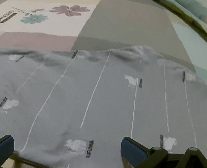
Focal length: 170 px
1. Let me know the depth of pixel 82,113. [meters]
0.18 meters
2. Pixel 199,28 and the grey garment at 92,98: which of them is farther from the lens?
Pixel 199,28
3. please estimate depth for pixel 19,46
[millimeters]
279 millimeters
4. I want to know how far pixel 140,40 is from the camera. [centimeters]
34 centimeters
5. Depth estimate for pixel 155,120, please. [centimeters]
19 centimeters
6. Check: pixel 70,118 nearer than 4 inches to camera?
No
